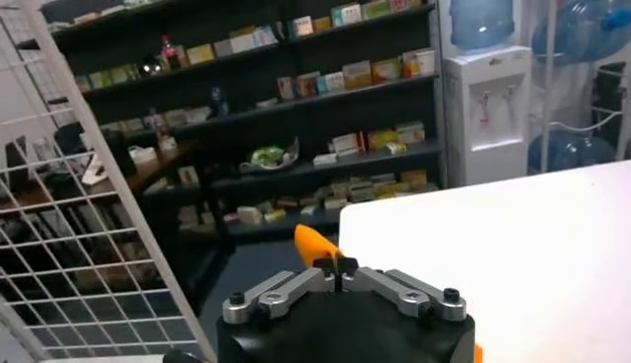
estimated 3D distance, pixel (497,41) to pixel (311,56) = 3.1 feet
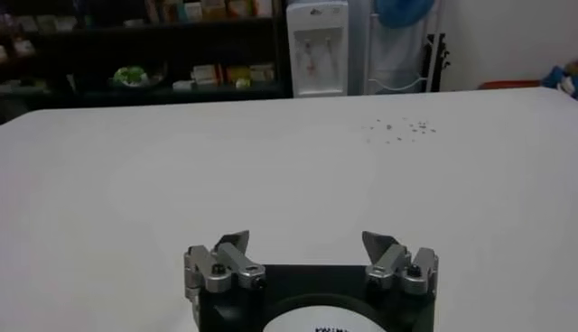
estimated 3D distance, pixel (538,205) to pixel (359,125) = 0.9 feet
